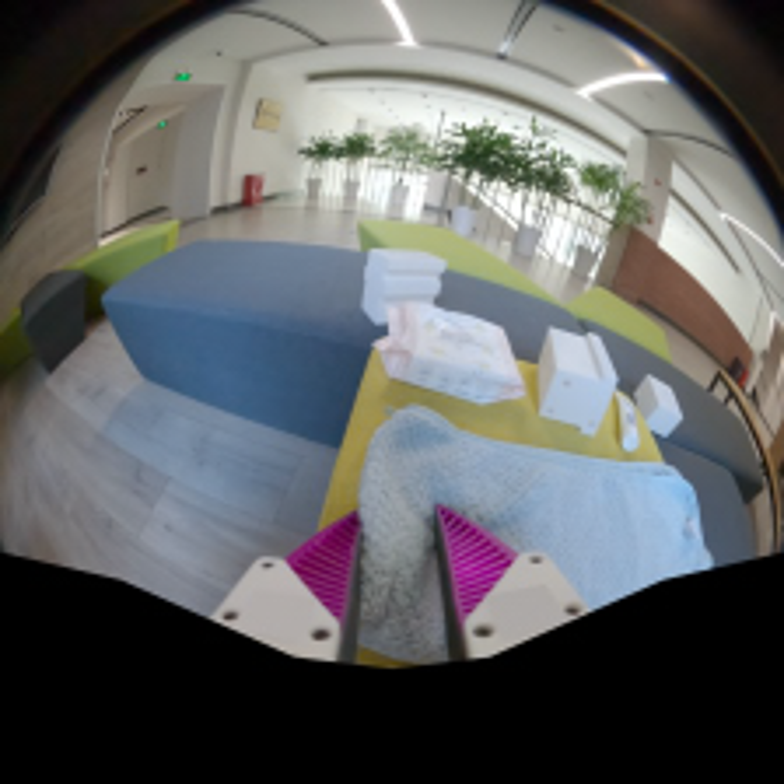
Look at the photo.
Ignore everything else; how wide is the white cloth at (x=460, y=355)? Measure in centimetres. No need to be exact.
The estimated width of the white cloth at (x=460, y=355) is 14 cm.
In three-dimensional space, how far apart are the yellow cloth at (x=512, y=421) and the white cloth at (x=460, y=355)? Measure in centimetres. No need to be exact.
The distance separating the yellow cloth at (x=512, y=421) and the white cloth at (x=460, y=355) is roughly 9 cm.
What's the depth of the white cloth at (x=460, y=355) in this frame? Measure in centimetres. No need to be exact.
Looking through the camera, the white cloth at (x=460, y=355) is about 30 cm away.
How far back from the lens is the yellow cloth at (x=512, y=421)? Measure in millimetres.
Along the camera's viewing axis, the yellow cloth at (x=512, y=421) is 292 mm out.
